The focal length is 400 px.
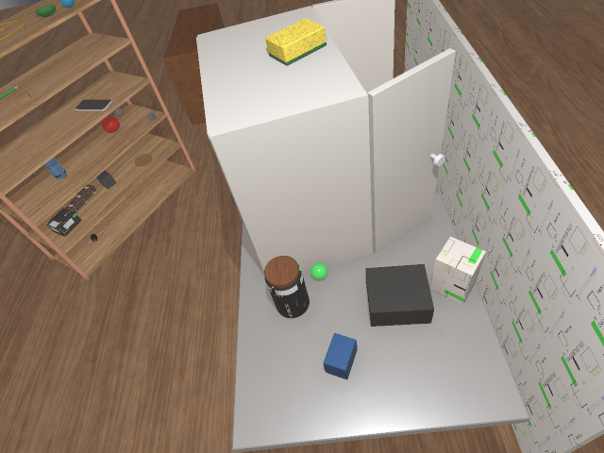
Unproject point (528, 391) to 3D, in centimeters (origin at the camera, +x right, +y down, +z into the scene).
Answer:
(62.9, 45.9, 111.8)

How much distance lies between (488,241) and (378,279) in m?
0.55

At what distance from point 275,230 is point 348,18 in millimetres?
540

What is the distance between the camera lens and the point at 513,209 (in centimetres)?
104.2

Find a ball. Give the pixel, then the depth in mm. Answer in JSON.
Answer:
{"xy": [319, 271], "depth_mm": 960}

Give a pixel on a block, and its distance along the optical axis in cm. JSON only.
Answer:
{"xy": [340, 356], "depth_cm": 80.6}

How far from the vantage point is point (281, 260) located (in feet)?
2.82

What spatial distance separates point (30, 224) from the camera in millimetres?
1608

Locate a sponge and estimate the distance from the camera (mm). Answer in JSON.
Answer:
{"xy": [295, 41], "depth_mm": 754}

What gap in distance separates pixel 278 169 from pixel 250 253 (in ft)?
1.27

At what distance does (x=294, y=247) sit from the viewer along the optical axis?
929 mm

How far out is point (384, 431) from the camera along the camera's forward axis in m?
0.76

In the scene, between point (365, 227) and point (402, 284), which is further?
point (365, 227)

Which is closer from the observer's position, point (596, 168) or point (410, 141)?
point (410, 141)

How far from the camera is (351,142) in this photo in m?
0.74

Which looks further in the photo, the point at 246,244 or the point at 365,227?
the point at 246,244

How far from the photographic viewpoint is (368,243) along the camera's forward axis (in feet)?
3.21

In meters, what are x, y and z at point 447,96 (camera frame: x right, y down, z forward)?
(0.286, -0.255, 0.788)

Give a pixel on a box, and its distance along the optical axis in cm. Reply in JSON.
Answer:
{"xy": [398, 295], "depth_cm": 85.8}

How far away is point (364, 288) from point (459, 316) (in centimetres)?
21.5

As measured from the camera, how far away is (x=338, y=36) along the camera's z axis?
986 mm
